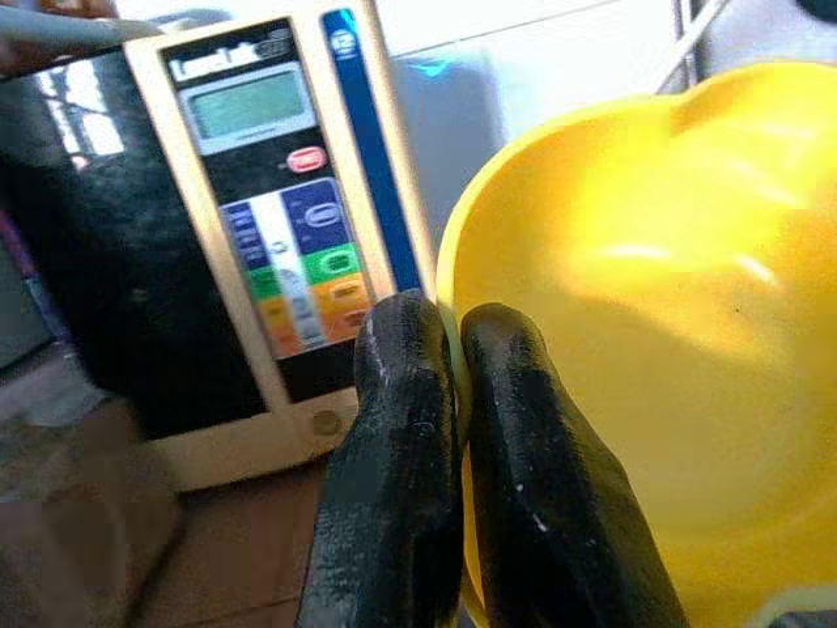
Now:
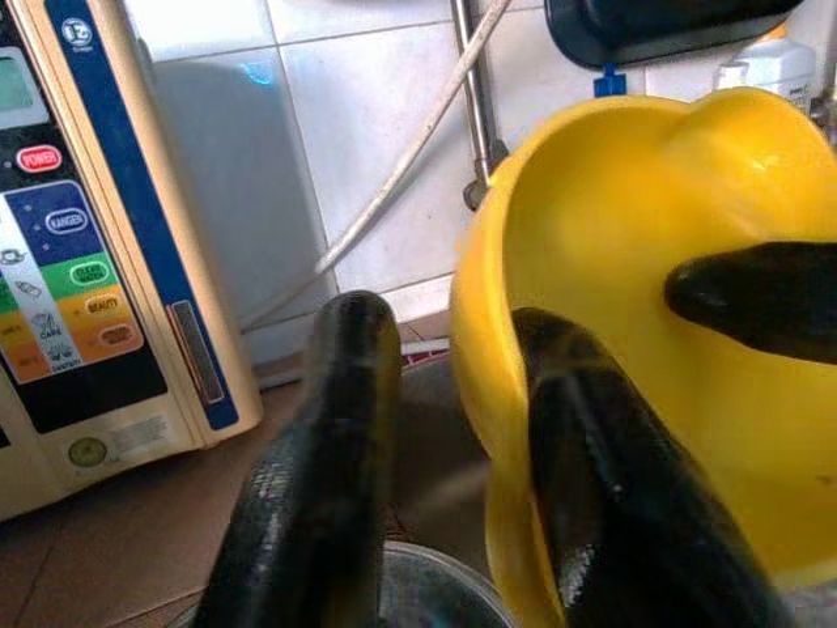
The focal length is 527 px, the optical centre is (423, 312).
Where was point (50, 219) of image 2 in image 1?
[310, 213]
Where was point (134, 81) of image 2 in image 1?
[385, 83]
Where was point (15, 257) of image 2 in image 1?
[282, 247]
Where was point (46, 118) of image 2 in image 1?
[313, 123]
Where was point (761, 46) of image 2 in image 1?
out of view
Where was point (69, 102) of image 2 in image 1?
[332, 107]
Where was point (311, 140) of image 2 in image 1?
[512, 127]
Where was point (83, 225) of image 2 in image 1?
[335, 219]
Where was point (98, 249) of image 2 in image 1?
[346, 240]
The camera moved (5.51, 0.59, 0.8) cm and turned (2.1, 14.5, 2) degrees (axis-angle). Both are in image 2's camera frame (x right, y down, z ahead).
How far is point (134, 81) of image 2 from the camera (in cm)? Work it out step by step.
In image 1: (385, 83)
Lens distortion: small
Corrected for the turn = (385, 83) rotated by (-2.1, -14.5, -2) degrees = (239, 98)
Parallax in x = 239 - 134 = 105 px
Pixels from centre = 239 - 423 = -184 px
Depth = (focal length * move right - pixels from centre * move ahead) / parallax = (527 * 5.51 - (-184) * 0.8) / 105 = (2903.77 - (-147.2)) / 105 = 3050.97 / 105 = 29.1 cm
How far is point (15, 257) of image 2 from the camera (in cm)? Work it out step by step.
In image 1: (282, 247)
Lens distortion: small
Corrected for the turn = (282, 247) rotated by (-2.1, -14.5, -2) degrees = (124, 269)
Parallax in x = 124 - 15 = 109 px
Pixels from centre = 124 - 423 = -299 px
Depth = (focal length * move right - pixels from centre * move ahead) / parallax = (527 * 5.51 - (-299) * 0.8) / 109 = (2903.77 - (-239.2)) / 109 = 3142.97 / 109 = 28.8 cm
